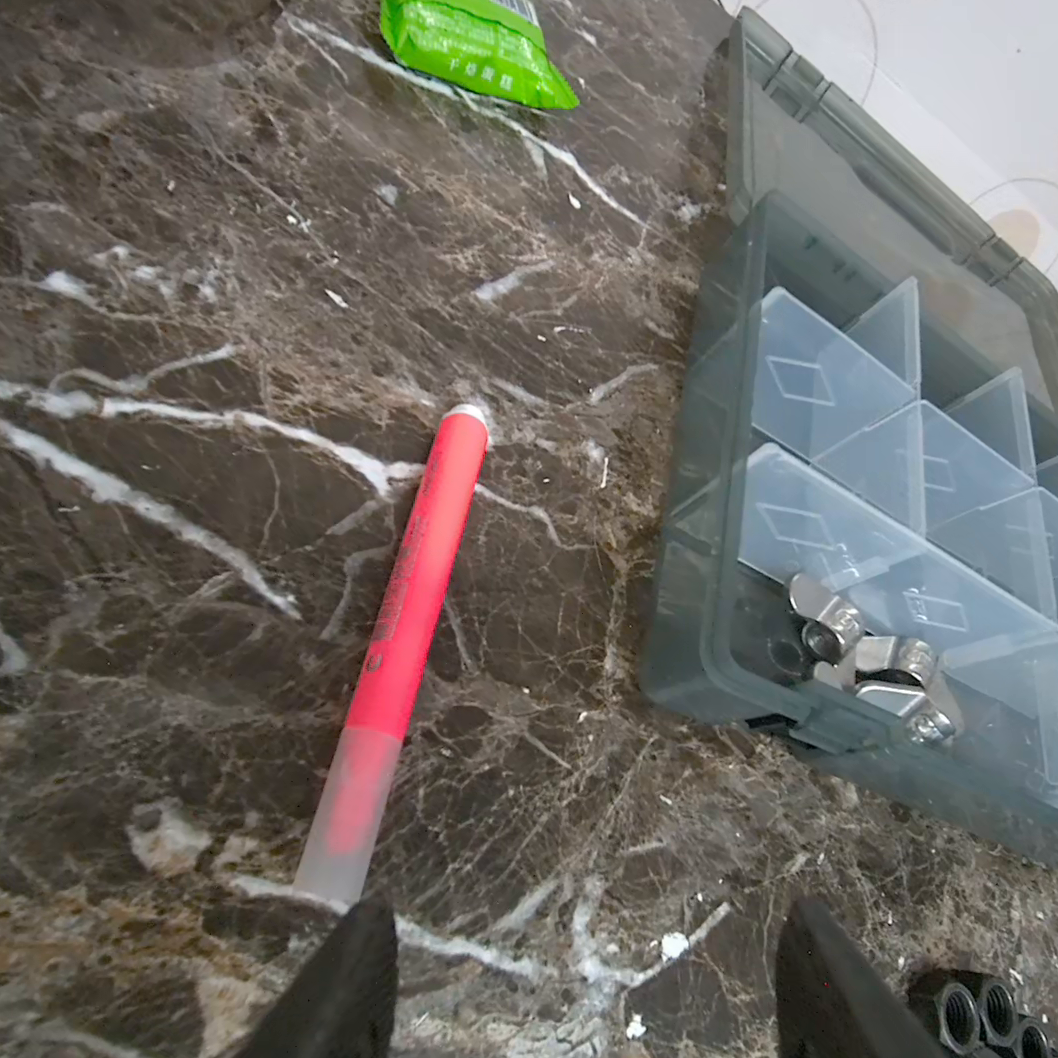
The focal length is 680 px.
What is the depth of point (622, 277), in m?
0.286
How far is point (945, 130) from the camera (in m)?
0.497
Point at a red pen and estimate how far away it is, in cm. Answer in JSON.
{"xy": [406, 627], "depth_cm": 17.9}
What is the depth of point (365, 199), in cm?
23.3
